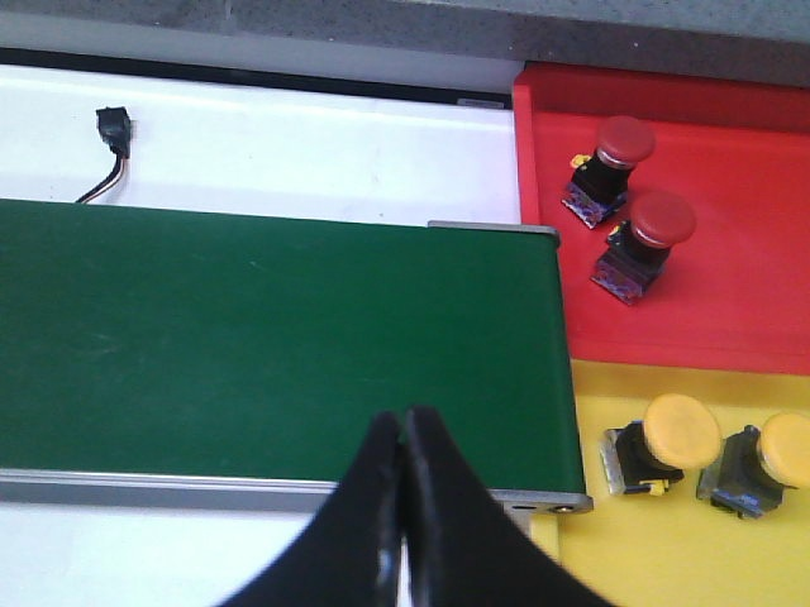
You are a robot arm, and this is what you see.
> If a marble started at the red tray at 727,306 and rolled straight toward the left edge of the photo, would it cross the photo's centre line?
yes
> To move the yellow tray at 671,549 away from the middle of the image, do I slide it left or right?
right
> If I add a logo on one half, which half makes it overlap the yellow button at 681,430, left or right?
right
